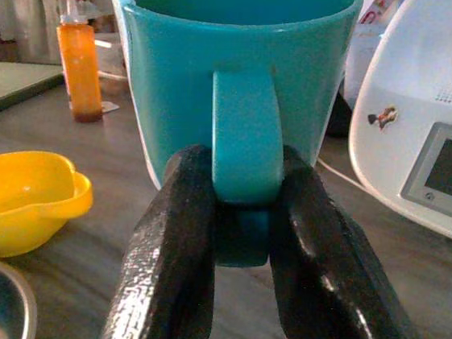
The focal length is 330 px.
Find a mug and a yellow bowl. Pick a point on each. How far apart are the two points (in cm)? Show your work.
Mug: pixel (235, 46), depth: about 7.8 cm
Yellow bowl: pixel (24, 195), depth: about 29.8 cm
Difference in the image plane: about 19.7 cm
Depth difference = 29.8 - 7.8 = 22.0 cm
Total distance = sqrt(difference in the image plane^2 + depth difference^2) = sqrt(19.7^2 + 22.0^2) = 29.5 cm
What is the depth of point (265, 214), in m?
0.07
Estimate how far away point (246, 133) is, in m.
0.07
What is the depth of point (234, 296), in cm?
22.4
